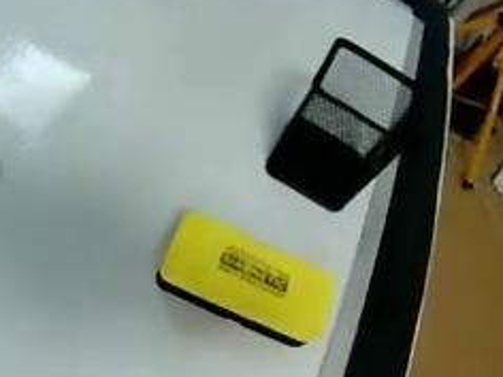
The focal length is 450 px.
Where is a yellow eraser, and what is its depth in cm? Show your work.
Position in the image: (218, 269)
Edges: (171, 245), (329, 319)
Apparent span = sqrt((329 - 171)**2 + (319 - 245)**2) = 174 px
Actual span ~ 11.1 cm
Depth = focal length * actual span / apparent span = 450 * 11.1 / 174 = 28.7 cm
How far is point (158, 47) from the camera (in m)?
0.37
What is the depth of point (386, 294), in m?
0.35
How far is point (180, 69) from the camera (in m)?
0.37
